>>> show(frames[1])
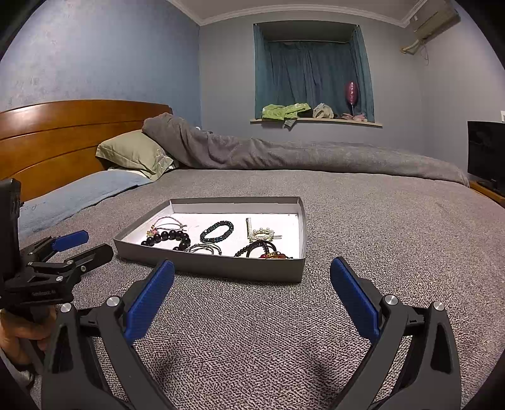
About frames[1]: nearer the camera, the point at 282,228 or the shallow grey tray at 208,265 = the shallow grey tray at 208,265
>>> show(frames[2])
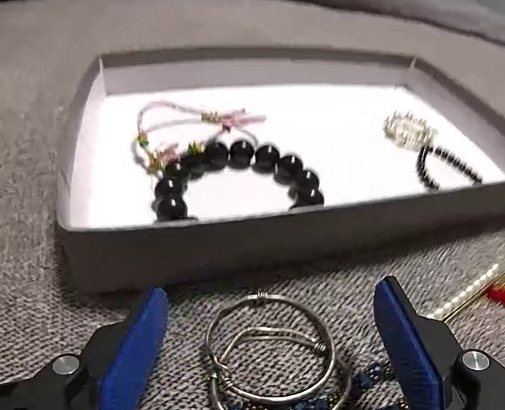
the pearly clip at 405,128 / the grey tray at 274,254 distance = 18.6 cm
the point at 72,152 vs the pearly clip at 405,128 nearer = the point at 72,152
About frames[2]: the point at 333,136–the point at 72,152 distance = 16.7 cm
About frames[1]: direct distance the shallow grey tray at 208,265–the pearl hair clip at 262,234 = 12.0 cm
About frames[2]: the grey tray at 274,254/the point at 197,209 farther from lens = the point at 197,209
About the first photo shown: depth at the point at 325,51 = 202.8 cm
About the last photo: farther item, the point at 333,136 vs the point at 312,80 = the point at 312,80
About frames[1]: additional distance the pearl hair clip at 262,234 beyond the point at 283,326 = 16.8 cm
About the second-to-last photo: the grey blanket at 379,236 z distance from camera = 25.3 cm
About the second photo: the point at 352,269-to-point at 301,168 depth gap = 4.1 cm
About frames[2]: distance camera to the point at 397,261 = 16.7 cm
